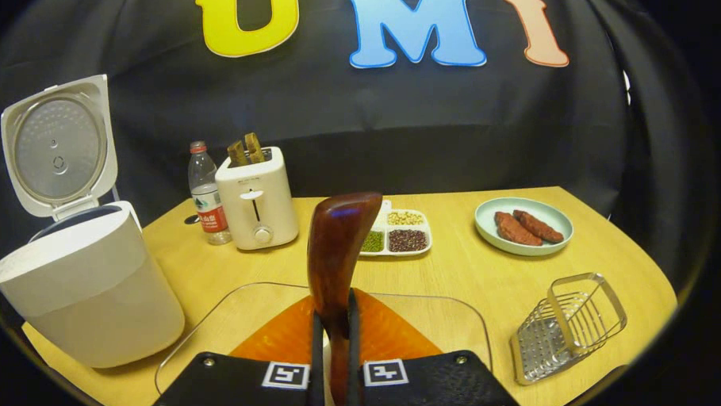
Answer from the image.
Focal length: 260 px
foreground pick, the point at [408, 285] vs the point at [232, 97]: the point at [408, 285]
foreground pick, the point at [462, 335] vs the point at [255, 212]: the point at [462, 335]
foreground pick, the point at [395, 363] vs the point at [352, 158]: the point at [395, 363]
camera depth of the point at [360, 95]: 56 cm
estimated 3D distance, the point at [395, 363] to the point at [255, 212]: 37 cm
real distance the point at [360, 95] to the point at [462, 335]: 58 cm
